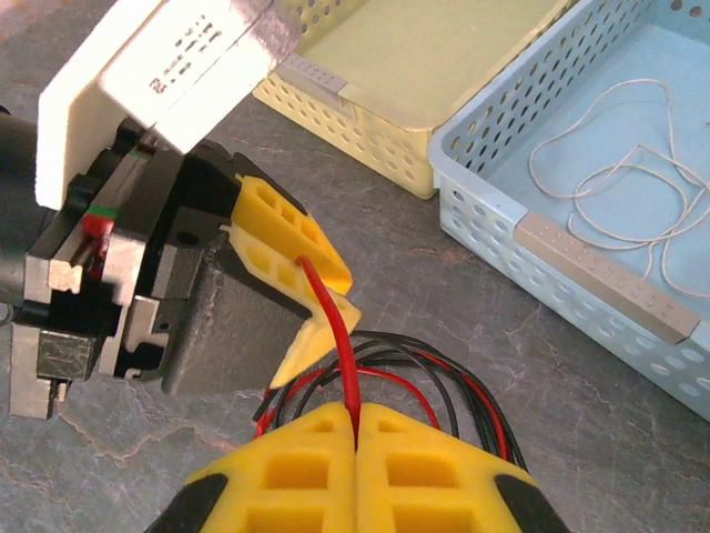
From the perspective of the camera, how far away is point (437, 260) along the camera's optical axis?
287 millimetres

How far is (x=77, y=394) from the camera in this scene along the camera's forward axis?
0.27 metres

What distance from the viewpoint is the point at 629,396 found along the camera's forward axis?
0.769 ft

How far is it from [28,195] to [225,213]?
58 mm

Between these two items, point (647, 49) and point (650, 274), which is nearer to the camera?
point (650, 274)

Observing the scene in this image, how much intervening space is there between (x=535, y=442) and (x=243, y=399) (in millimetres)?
167

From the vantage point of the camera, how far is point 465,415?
24.1cm

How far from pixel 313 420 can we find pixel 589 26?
1.042 ft

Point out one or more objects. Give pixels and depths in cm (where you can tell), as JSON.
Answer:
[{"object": "yellow basket", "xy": [366, 146], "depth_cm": 30.1}, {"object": "blue basket", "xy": [499, 222]}, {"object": "red cable", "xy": [338, 334]}]

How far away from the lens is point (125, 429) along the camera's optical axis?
0.26 meters

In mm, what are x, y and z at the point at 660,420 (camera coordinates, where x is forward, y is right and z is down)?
(228, 160, 83)

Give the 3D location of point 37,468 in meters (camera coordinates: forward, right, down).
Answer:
(0.256, -0.192, 0.122)

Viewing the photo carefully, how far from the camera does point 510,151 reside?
30.9cm

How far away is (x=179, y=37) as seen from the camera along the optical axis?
93 mm

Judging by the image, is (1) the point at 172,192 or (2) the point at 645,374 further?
(2) the point at 645,374

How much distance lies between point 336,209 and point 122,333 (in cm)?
20.9

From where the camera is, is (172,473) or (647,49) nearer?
(172,473)

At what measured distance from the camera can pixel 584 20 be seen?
27.2cm
